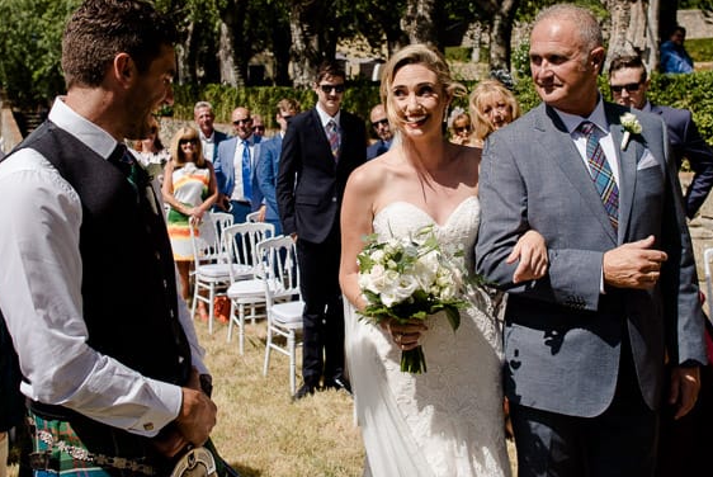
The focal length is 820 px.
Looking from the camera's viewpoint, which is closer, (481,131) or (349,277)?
(349,277)

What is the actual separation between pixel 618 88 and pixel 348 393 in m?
3.27

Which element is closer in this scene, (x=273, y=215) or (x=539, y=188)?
(x=539, y=188)

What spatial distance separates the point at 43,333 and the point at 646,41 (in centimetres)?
1021

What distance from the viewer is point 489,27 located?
985 inches

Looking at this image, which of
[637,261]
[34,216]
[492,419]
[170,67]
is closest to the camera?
[34,216]

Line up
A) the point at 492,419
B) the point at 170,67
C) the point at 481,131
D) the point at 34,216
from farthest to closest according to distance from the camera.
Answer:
1. the point at 481,131
2. the point at 492,419
3. the point at 170,67
4. the point at 34,216

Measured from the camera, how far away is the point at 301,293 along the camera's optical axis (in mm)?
7089

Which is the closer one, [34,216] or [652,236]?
[34,216]

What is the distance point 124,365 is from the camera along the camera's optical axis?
87.3 inches

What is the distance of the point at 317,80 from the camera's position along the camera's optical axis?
7121 mm

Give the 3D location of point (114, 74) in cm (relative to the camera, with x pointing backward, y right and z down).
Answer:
(-227, -69, -47)

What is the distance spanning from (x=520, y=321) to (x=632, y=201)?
629mm

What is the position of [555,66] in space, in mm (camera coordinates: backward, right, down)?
(-3151, 758, -660)

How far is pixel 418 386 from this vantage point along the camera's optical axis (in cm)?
369

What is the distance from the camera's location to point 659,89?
10684 mm

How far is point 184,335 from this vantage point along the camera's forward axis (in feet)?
8.65

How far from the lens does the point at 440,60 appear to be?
381 centimetres

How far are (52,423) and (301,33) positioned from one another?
2251cm

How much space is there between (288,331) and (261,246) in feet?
3.46

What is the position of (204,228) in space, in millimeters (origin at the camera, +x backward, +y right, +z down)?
(-9850, -1849, -115)

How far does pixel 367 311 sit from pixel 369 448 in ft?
2.55

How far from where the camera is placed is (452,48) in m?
62.2
